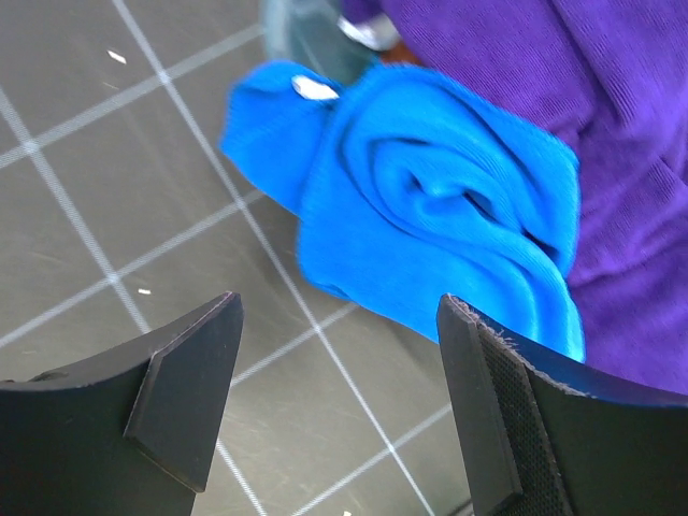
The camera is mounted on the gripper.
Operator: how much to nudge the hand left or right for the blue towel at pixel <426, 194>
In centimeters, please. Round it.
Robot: Right by 4 cm
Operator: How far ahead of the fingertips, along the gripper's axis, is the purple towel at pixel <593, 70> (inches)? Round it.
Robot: Approx. 5 in
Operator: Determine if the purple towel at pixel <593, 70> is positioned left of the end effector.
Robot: No
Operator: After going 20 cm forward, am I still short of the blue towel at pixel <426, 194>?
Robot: No
